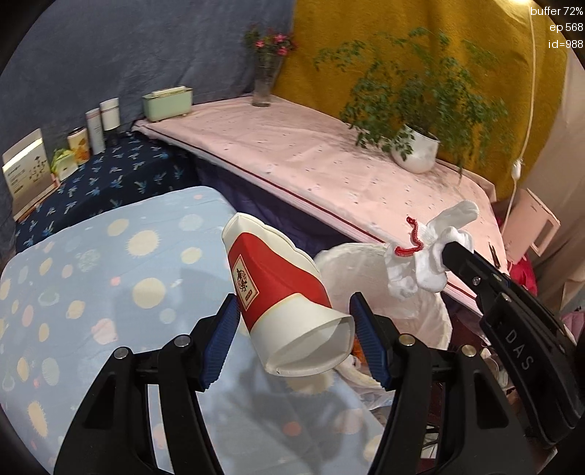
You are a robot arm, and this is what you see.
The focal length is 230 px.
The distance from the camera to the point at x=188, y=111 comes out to 29.2 inches.
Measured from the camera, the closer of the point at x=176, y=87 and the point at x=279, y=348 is the point at x=279, y=348.
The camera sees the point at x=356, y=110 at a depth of 24.0 inches.
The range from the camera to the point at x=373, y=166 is 23.9 inches.
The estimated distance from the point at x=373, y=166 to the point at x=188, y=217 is 20.1 inches.
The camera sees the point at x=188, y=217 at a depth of 15.4 inches.
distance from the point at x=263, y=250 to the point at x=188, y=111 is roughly 35.8 inches
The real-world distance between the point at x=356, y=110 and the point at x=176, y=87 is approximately 26.6 inches.
